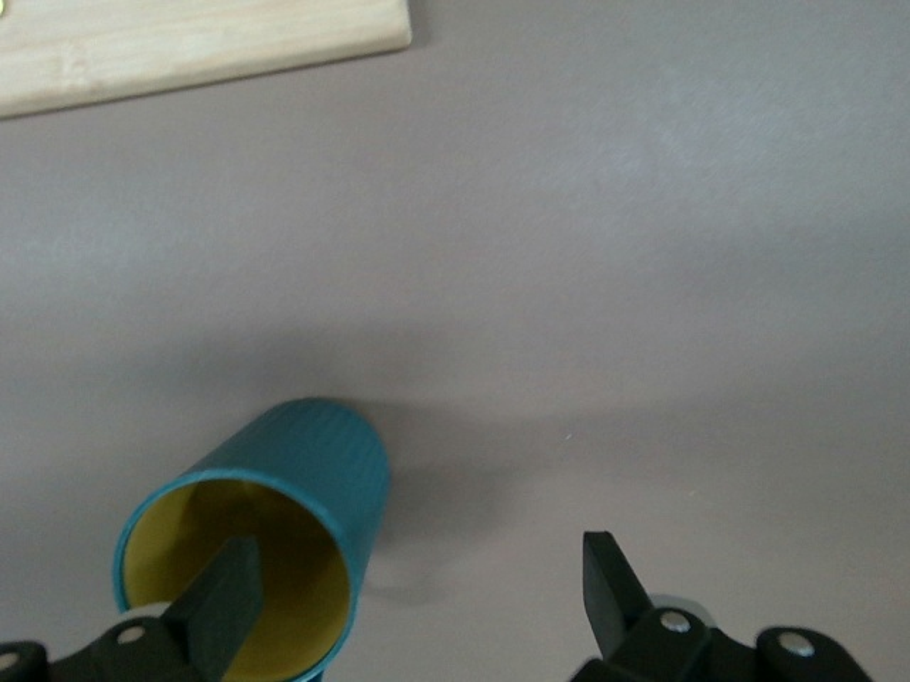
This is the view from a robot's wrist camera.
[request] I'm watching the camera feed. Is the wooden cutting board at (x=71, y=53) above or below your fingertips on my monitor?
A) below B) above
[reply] B
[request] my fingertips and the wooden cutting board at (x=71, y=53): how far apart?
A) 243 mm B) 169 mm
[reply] A
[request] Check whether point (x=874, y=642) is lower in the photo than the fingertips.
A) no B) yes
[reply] B
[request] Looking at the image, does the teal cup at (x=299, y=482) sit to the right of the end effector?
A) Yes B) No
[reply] B
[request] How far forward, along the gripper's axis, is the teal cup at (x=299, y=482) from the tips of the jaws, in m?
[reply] 0.015 m
